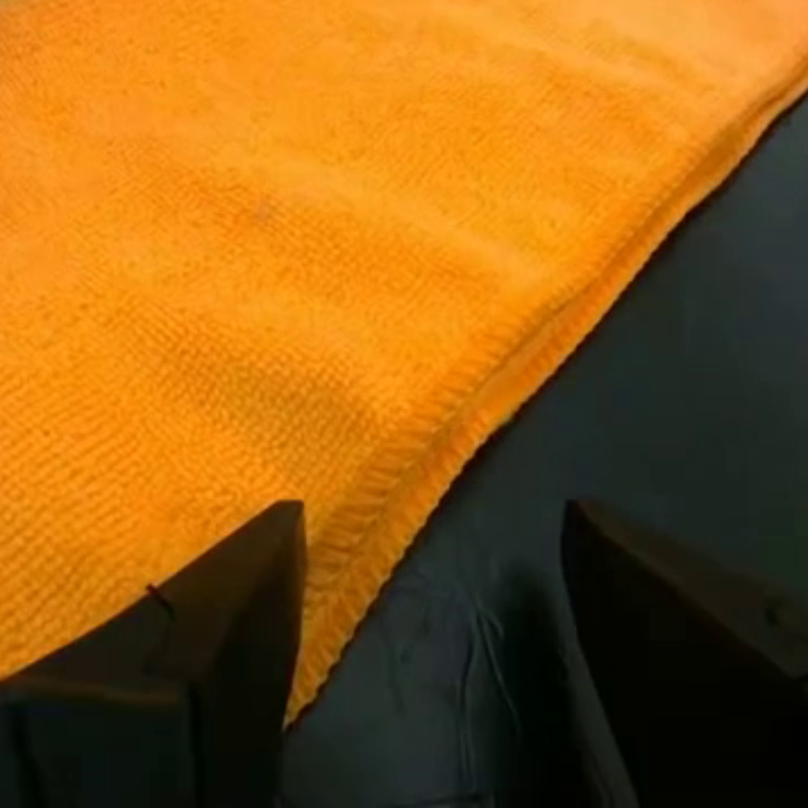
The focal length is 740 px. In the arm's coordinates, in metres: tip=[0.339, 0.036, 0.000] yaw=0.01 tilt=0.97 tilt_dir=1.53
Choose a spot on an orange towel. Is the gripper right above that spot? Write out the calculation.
Orange towel: at (139, 262)
Where the gripper would land: (423, 553)
Gap right in the picture ≈ -0.051 m
Gap up in the picture ≈ 0.052 m
Picture right, in the arm's axes = (cos(yaw), sin(yaw)) = (cos(0.01), sin(0.01)) = (1.000, 0.010)
Picture up, in the arm's axes = (-sin(yaw), cos(yaw)) = (-0.010, 1.000)
Move = gap right × picture right + gap up × picture up = -0.051 × (1.000, 0.010) + 0.052 × (-0.010, 1.000) = (-0.052, 0.051) m
New position = tip + move = (0.339, 0.036) + (-0.052, 0.051) = (0.287, 0.087) m
Length of the move = √((-0.052)² + 0.051²) = 0.073 m
Lined up (within 0.02 m)? 0.073 ≥ 0.02, so no
